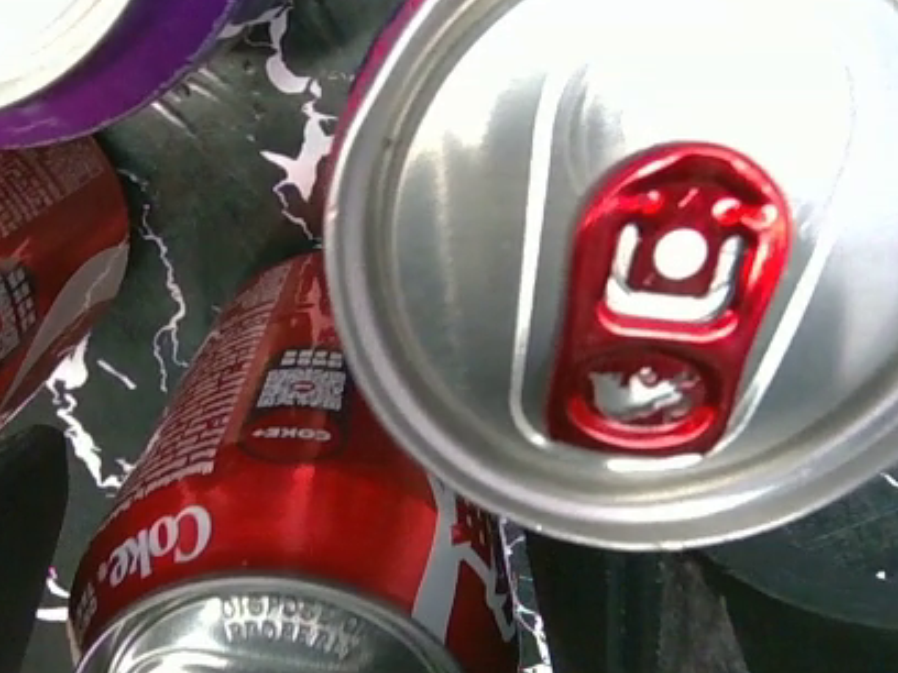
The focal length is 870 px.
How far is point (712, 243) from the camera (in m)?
0.06
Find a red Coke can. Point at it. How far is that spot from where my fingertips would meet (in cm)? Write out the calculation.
Where the fingertips would meet: at (293, 442), depth ≈ 14.9 cm
Red Coke can: at (298, 669), depth ≈ 9.9 cm
Forward = object depth − fingertip depth = 9.9 − 14.9 = -5.0 cm
Right of the fingertips ≈ 0.3 cm
Down from the fingertips ≈ 2.0 cm
Total distance = √(forward² + right² + down²) = √((-5.0)² + 0.3² + 2.0²) = 5.4 cm
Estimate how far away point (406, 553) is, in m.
0.10
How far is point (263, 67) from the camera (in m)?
0.19
